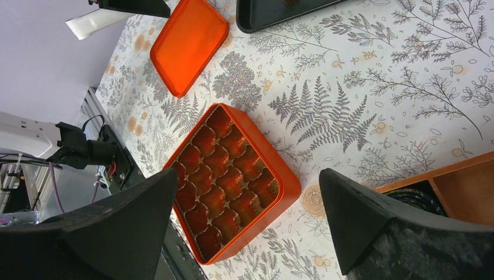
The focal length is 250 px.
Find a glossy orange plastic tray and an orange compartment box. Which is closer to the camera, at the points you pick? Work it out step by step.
Glossy orange plastic tray: at (194, 32), depth ≈ 53.2 cm
Orange compartment box: at (240, 181), depth ≈ 36.5 cm
Compare the depths: 36.5 < 53.2
Closer: orange compartment box
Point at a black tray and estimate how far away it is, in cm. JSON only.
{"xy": [261, 14], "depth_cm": 43.7}
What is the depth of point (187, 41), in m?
0.54
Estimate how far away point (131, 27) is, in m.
0.70
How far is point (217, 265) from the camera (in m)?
0.42
